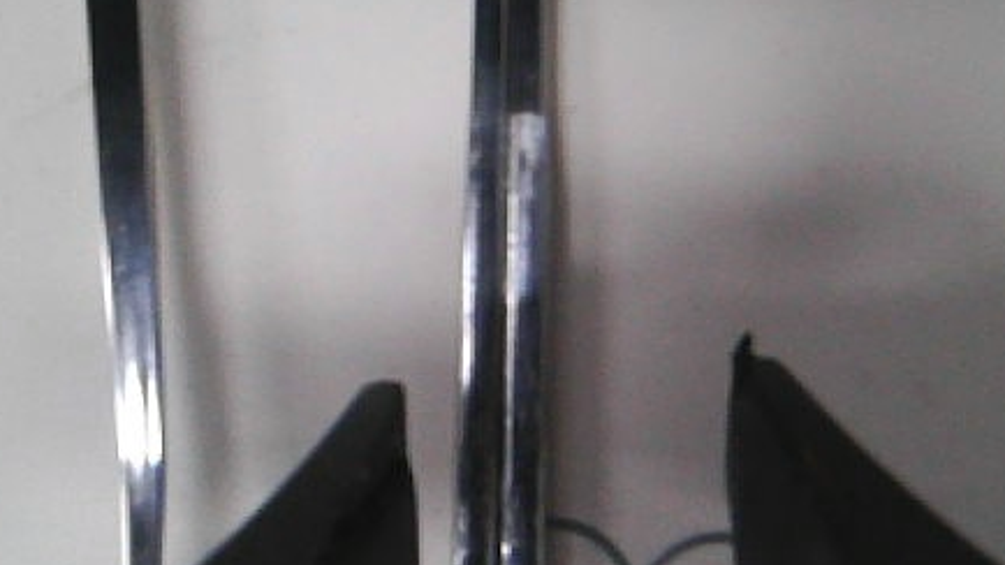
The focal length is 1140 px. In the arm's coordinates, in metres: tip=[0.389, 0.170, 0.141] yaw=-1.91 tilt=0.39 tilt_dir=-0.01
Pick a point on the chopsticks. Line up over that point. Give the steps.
Chopsticks: pixel (508, 197)
Spot straight below the gripper: (607, 398)
Gap right in the picture ≈ -0.011 m
Gap up in the picture ≈ 0.026 m
Picture right, in the arm's axes = (cos(yaw), sin(yaw)) = (cos(-1.91), sin(-1.91)) = (-0.333, -0.943)
Picture up, in the arm's axes = (-sin(yaw), cos(yaw)) = (0.943, -0.333)
Move = gap right · picture right + gap up · picture up = -0.011 · (-0.333, -0.943) + 0.026 · (0.943, -0.333) = (0.028, 0.002) m
Goal = tip + move = (0.389, 0.170) + (0.028, 0.002) = (0.417, 0.172) m
Length of the move = √(0.028² + 0.002²) = 0.028 m
Lined up before moving (within 0.02 m)? 0.028 ≥ 0.02, so no
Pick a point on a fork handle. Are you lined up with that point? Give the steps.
Fork handle: pixel (114, 128)
Spot straight below the gripper: (607, 398)
Gap right in the picture ≈ -0.061 m
Gap up in the picture ≈ 0.036 m
Picture right, in the arm's axes = (cos(yaw), sin(yaw)) = (cos(-1.91), sin(-1.91)) = (-0.333, -0.943)
Picture up, in the arm's axes = (-sin(yaw), cos(yaw)) = (0.943, -0.333)
Move = gap right · picture right + gap up · picture up = -0.061 · (-0.333, -0.943) + 0.036 · (0.943, -0.333) = (0.054, 0.046) m
Goal = tip + move = (0.389, 0.170) + (0.054, 0.046) = (0.443, 0.216) m
Length of the move = √(0.054² + 0.046²) = 0.071 m
Lined up (within 0.02 m)? 0.071 ≥ 0.02, so no
